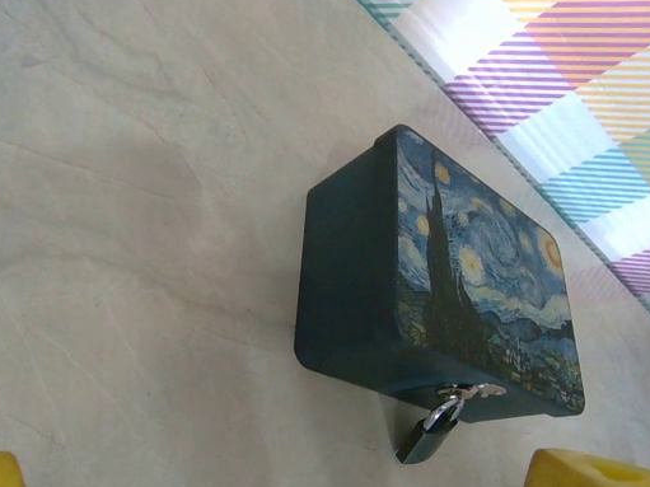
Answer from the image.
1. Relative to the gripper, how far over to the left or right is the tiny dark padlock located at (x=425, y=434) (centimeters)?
8.7 centimeters to the right
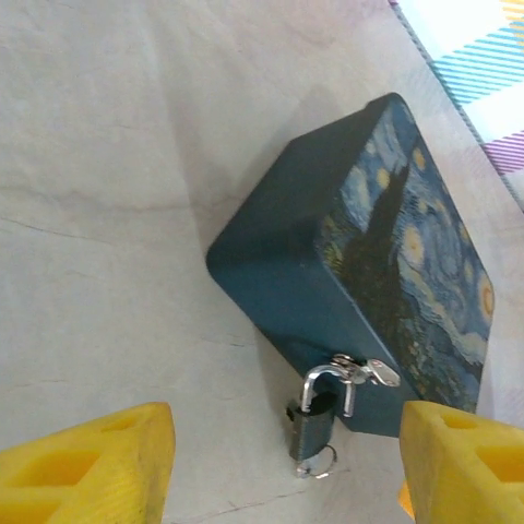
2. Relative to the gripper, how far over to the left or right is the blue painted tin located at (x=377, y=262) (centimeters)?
4.2 centimeters to the right
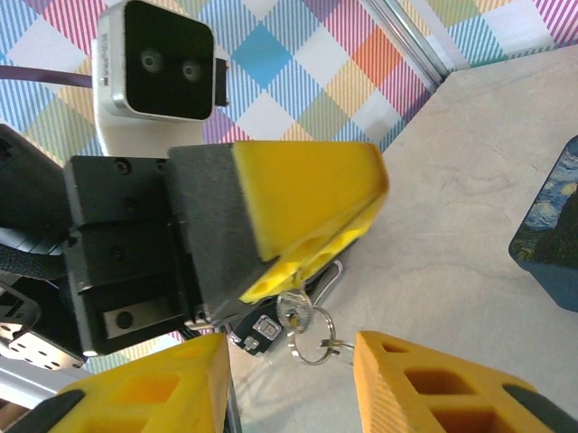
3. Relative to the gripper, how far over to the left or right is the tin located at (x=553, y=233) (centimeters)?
18.9 centimeters to the right
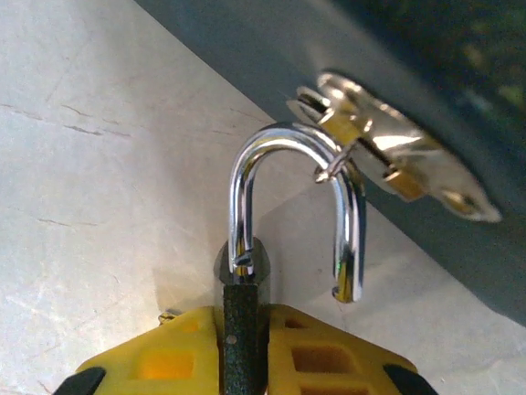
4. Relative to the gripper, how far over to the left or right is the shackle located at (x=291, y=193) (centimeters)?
1.4 centimeters to the right
